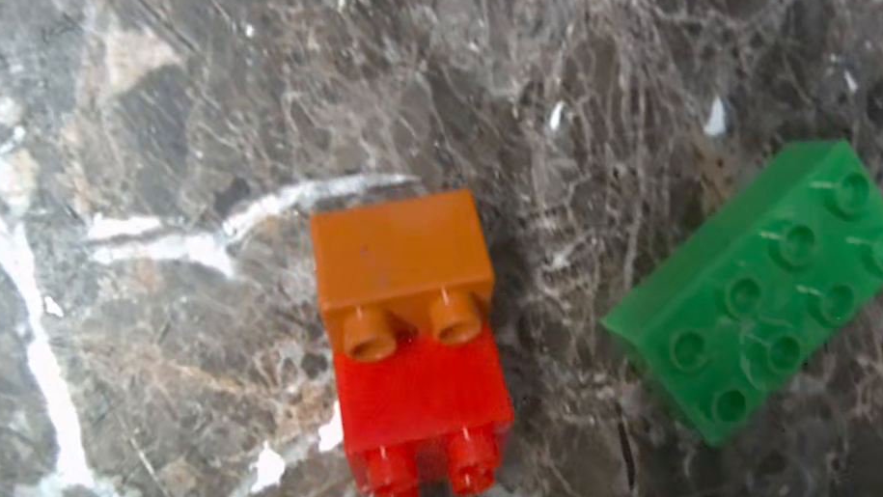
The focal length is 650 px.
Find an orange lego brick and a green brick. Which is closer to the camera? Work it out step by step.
Orange lego brick: pixel (404, 262), depth ≈ 11.8 cm
Green brick: pixel (803, 245), depth ≈ 14.4 cm
Compare the depths: 11.8 < 14.4
Closer: orange lego brick
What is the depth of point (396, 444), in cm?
11.9
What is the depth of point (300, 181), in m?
0.145
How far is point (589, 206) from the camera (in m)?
0.156
